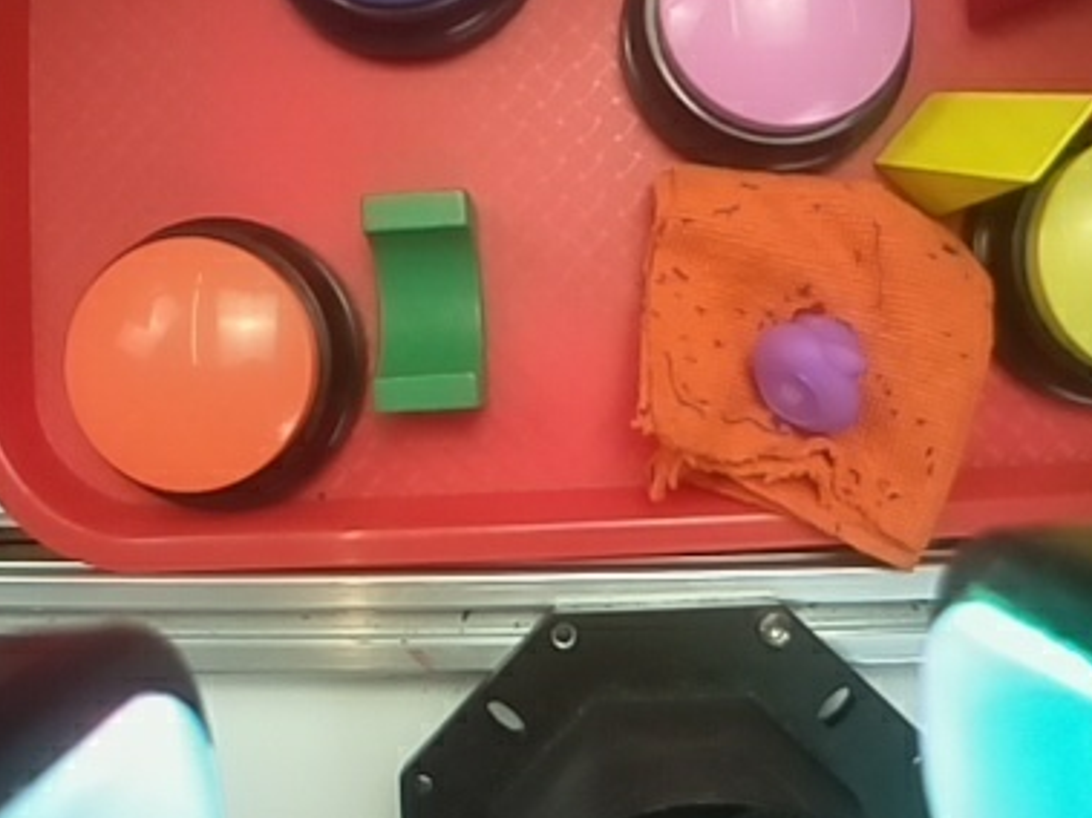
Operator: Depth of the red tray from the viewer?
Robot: 291 millimetres
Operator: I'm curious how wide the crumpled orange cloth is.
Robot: 100 millimetres
